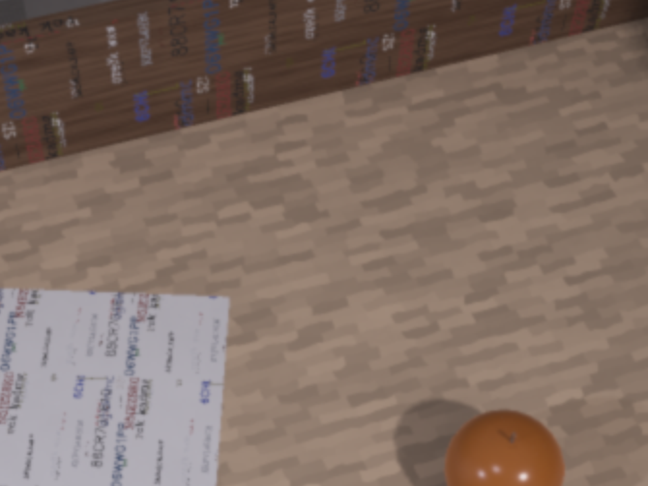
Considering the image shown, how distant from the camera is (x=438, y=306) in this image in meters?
1.072

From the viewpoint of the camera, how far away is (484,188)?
3.745ft

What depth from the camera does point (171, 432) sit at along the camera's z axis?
99.9 cm

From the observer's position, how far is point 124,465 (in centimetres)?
98.2

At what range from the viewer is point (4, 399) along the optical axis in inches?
39.77

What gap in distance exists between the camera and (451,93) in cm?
120.1

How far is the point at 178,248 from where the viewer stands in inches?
43.15

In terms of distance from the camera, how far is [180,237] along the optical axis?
1.103 metres

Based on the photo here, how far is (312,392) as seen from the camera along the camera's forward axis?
1.024 meters
